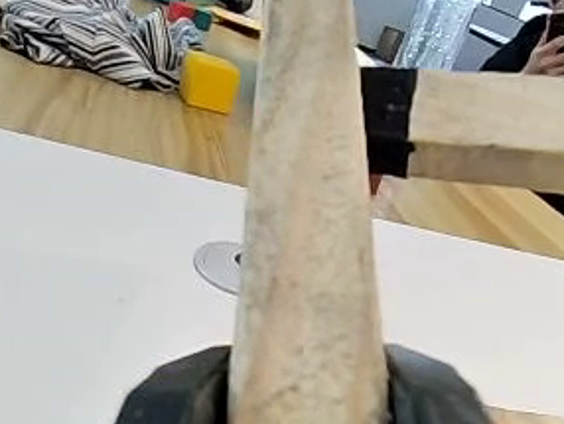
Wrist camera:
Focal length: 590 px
**How far is point (x=99, y=121) from me, looking through this camera? I need it in centimetres. Just the number.**
51.1

**How far is point (x=259, y=377) from me, looking through this camera? I need it in centimetres. Just the number.**
7.6

**How far is point (x=139, y=40) from me, looking through this camera? I need it in centimetres. Just the number.**
65.2

**How far is point (x=361, y=423) from me, looking through this camera? I need it in centimetres. Just the number.**
7.1

